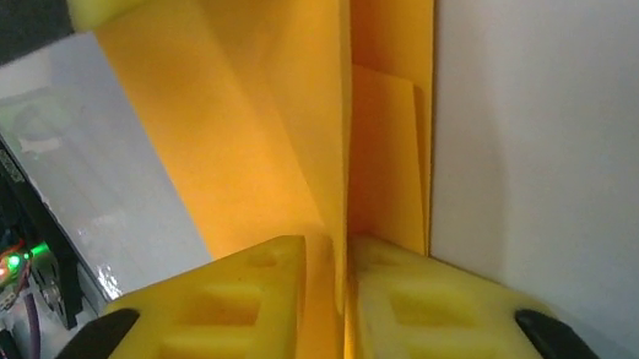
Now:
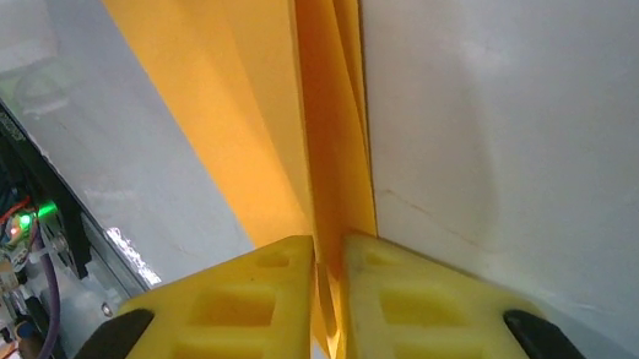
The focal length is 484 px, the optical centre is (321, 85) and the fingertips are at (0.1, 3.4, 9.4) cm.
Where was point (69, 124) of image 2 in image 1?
[65, 165]
